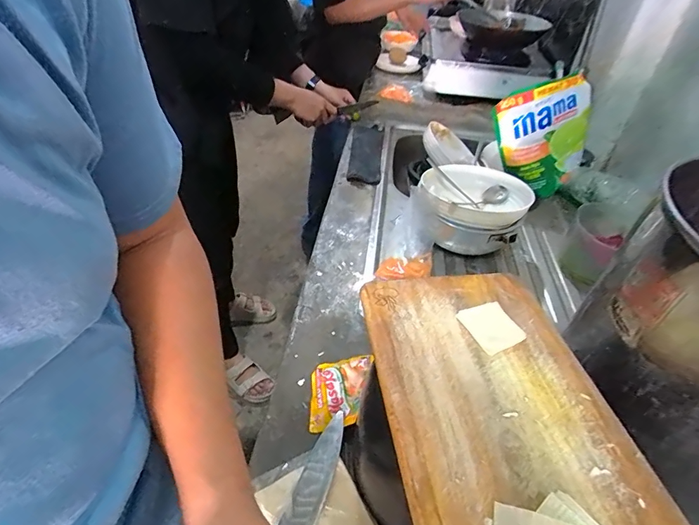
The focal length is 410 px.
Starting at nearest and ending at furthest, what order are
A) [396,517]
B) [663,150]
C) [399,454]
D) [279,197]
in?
1. [399,454]
2. [396,517]
3. [663,150]
4. [279,197]

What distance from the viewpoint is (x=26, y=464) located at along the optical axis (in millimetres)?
195

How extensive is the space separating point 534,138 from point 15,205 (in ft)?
2.958

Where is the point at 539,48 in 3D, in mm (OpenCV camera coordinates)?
(689, -773, 1479)

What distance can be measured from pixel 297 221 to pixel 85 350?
1.892 meters

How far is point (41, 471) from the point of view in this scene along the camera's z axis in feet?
0.653

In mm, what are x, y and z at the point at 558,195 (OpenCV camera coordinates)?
(437, -139, 856)

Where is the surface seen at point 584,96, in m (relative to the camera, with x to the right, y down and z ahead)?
(0.489, -0.344, 0.848)

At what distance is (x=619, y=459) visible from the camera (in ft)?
0.983

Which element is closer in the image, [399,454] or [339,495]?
[399,454]

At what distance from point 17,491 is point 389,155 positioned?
3.171ft

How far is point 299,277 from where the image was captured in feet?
6.171

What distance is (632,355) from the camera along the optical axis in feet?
1.149

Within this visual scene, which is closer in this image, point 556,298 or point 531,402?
point 531,402

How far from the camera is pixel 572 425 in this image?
0.318 meters

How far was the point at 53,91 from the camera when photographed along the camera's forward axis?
17.5cm

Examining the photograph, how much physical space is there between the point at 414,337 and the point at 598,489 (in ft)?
0.557

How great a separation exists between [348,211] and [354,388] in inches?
16.41

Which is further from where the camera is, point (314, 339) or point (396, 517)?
point (314, 339)

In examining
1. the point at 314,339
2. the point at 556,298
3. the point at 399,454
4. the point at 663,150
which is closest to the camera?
the point at 399,454

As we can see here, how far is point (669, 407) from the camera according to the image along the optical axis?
1.106 ft

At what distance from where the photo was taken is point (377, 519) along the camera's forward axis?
1.266 ft

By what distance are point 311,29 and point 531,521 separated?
1.524m
